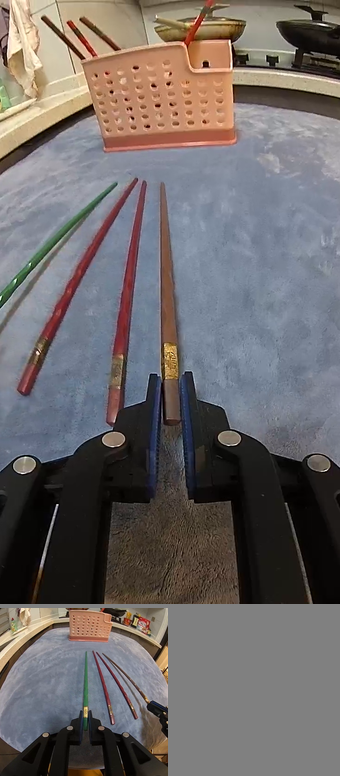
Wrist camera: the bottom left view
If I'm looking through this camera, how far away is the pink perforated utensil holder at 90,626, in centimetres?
24 centimetres
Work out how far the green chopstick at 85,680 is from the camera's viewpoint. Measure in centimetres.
18 centimetres
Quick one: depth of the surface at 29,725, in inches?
5 inches
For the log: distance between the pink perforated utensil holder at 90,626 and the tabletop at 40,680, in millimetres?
275 millimetres
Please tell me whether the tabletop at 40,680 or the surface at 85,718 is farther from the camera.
The tabletop at 40,680
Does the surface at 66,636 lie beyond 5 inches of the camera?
Yes
